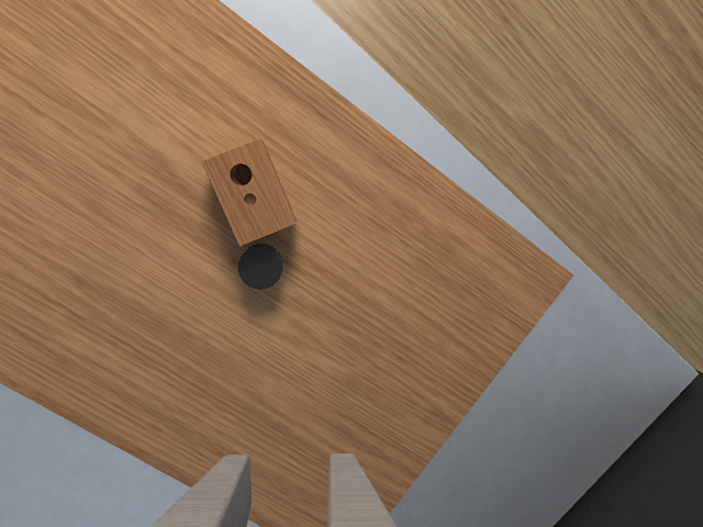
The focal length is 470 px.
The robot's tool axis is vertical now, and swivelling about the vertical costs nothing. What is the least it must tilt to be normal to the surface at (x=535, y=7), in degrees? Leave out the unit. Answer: 0
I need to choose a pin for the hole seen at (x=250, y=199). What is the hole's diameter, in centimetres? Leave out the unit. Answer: 1.1
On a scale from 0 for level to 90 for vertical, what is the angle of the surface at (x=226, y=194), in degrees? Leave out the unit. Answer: 0
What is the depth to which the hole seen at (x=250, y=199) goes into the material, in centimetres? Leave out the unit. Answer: 0.5
